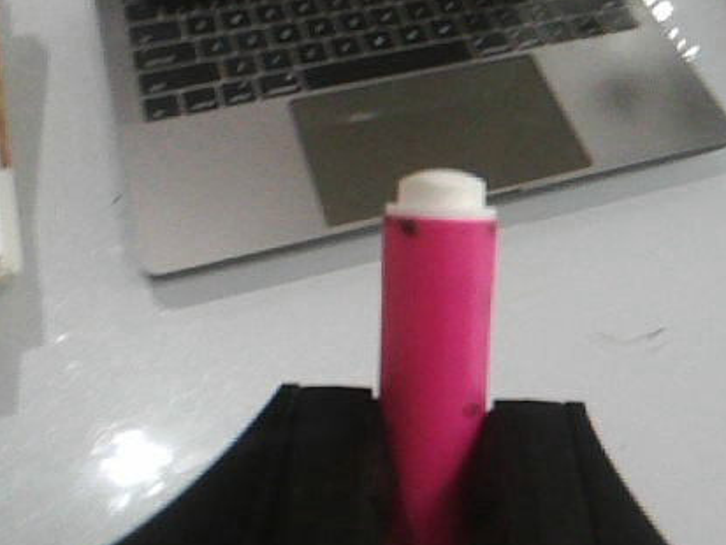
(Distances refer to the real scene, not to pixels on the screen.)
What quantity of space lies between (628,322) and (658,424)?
5.0 centimetres

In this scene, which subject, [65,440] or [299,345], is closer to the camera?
[65,440]

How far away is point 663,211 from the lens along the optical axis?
41.9 centimetres

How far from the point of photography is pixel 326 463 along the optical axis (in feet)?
0.325

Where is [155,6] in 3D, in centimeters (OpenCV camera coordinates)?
(-11.4, -14.8, 49.1)

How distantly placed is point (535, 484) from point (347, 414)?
27 mm

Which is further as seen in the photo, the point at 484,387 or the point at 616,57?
the point at 616,57

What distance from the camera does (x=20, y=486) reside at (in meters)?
0.344

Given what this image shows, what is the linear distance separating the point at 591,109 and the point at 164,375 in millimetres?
253

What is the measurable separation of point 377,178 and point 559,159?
9.3 centimetres

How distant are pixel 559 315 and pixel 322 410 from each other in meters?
0.289

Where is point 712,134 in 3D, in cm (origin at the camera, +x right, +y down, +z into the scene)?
(18.2, -7.2, 43.7)

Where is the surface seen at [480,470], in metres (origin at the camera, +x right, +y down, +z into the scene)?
(0.015, 0.024, 0.106)

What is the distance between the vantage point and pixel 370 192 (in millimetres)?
415

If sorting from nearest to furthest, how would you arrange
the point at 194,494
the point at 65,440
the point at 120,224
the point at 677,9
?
the point at 194,494, the point at 65,440, the point at 120,224, the point at 677,9

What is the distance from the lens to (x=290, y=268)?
401 mm

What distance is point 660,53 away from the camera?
0.473 meters

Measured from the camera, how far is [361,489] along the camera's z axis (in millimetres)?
94

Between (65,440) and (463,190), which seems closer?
(463,190)

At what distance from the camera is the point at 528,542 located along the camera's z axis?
84 millimetres

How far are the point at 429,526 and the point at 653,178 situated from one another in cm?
36.1

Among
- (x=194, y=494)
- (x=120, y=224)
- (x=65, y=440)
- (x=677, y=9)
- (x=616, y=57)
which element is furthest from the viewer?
(x=677, y=9)

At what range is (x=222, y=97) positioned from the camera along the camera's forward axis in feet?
1.480
